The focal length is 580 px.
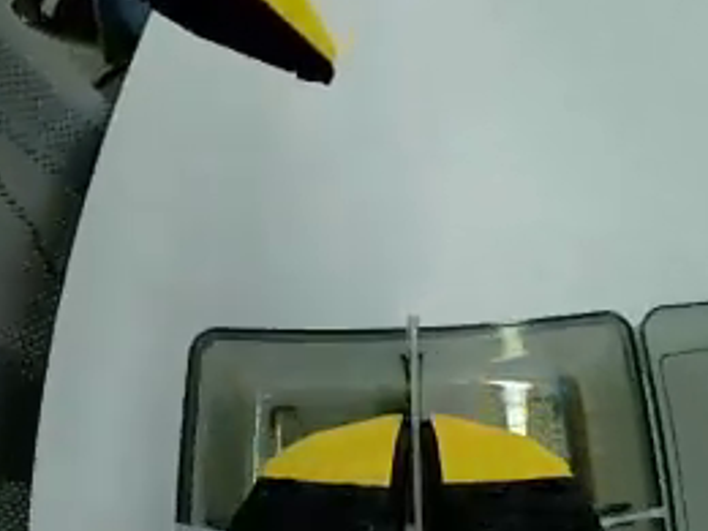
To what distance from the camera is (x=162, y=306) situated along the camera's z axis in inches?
8.20

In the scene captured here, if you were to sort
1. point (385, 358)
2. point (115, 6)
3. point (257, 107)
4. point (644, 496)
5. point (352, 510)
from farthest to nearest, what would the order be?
point (115, 6) > point (257, 107) > point (385, 358) > point (644, 496) > point (352, 510)

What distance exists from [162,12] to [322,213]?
0.114 m

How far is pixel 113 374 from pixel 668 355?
0.185 meters

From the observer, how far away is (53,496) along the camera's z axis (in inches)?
6.94

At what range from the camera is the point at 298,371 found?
0.535 ft

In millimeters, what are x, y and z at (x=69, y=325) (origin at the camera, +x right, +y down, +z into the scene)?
(-112, 27, 207)

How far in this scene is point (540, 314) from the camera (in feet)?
0.633

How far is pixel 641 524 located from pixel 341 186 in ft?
0.530

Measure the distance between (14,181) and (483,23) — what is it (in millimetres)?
235

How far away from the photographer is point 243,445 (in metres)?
0.165

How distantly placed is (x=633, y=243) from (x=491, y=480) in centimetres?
14.4

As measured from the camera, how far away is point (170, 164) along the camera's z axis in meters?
0.239

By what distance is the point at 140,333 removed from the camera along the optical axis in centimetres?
20.4

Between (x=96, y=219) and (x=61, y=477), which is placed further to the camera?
(x=96, y=219)

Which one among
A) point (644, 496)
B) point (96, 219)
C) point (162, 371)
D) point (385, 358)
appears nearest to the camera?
point (644, 496)

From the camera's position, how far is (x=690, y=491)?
0.137m

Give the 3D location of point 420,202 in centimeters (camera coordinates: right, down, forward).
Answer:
(2.6, -2.4, 21.8)

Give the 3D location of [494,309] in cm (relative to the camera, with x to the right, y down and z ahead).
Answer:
(4.8, 1.6, 19.6)

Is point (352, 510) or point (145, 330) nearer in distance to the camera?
point (352, 510)

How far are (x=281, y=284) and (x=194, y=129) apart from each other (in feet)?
0.296

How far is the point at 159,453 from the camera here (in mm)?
183
